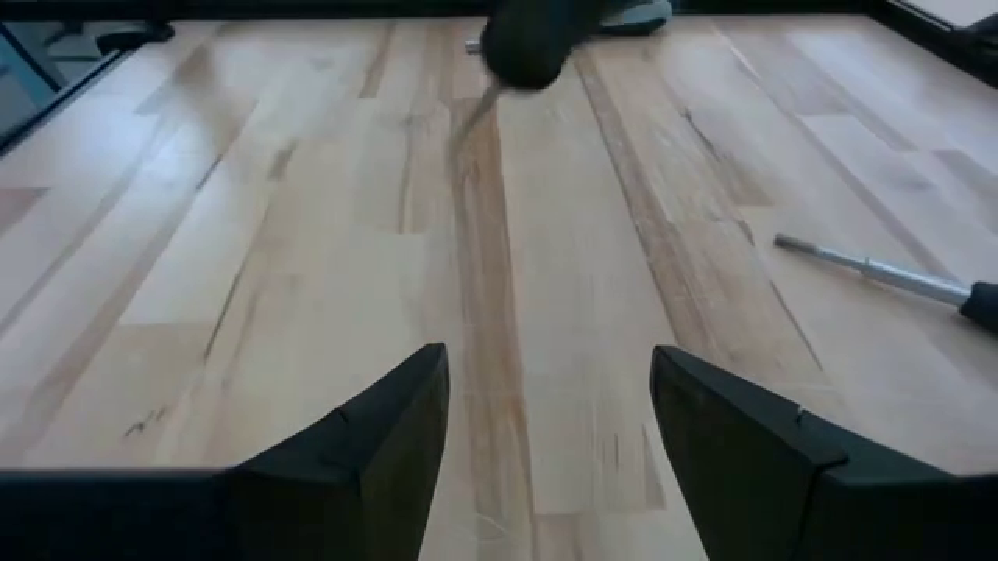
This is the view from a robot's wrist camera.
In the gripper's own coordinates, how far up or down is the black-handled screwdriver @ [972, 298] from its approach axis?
down: 2.9 centimeters
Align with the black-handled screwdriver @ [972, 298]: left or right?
right
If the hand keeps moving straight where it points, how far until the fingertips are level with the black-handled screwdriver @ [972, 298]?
roughly 11.1 centimeters
